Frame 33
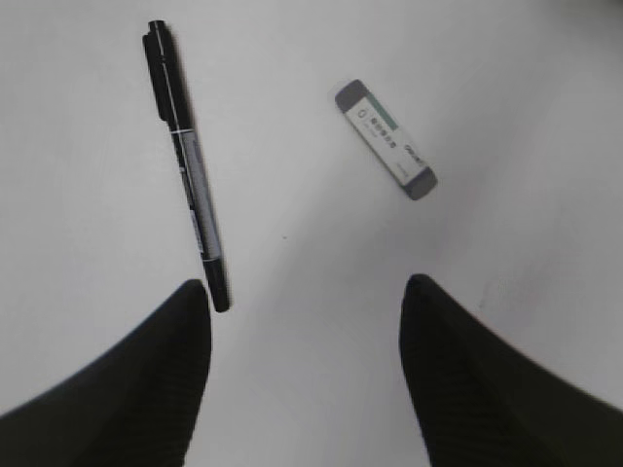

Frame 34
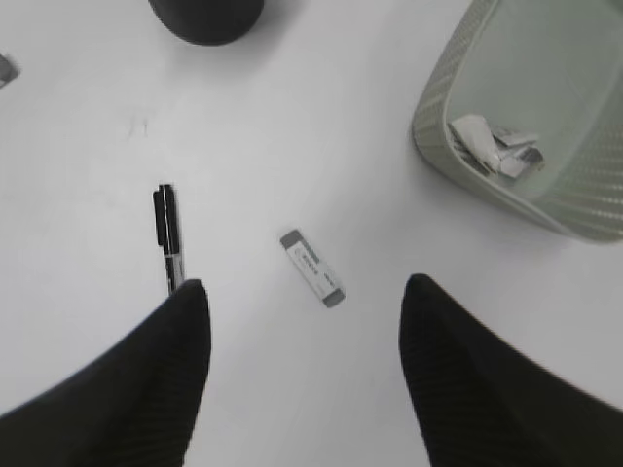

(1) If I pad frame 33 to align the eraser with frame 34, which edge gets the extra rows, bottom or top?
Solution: Top
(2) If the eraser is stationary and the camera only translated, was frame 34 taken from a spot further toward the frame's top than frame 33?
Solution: Yes
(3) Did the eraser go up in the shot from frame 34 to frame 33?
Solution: Yes
